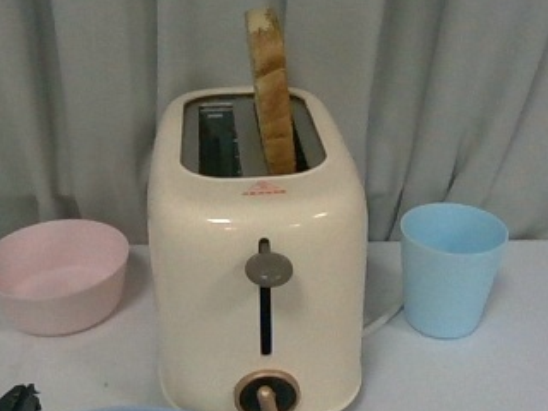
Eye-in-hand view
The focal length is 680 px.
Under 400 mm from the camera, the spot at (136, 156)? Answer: no
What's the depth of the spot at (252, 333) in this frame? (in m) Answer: 0.381 m
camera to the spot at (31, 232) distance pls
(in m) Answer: 0.566 m
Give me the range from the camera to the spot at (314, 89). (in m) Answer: 0.531 m
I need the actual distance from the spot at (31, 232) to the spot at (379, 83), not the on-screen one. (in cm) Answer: 31.0 cm
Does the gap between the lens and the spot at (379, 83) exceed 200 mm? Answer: yes
